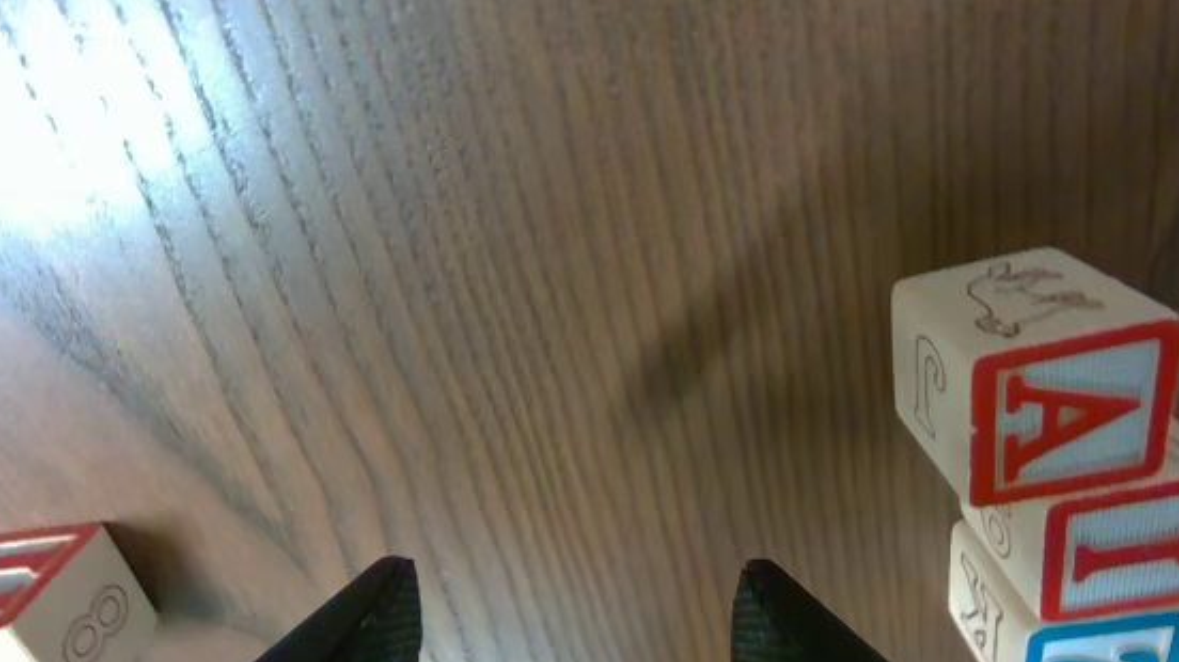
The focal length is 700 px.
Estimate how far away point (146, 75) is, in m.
0.112
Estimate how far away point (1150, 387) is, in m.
0.101
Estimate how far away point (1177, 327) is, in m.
0.097
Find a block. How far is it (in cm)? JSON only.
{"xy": [1036, 347], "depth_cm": 9.9}
